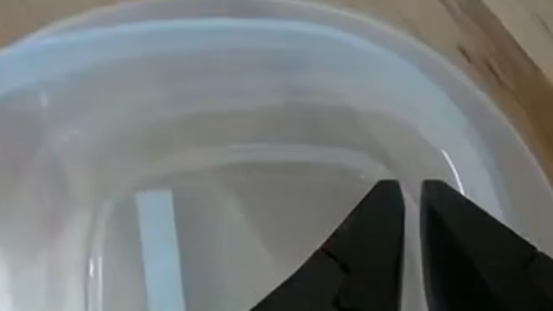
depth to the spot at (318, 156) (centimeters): 14
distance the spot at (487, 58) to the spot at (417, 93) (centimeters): 2
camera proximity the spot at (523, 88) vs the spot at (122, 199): spot at (523, 88)
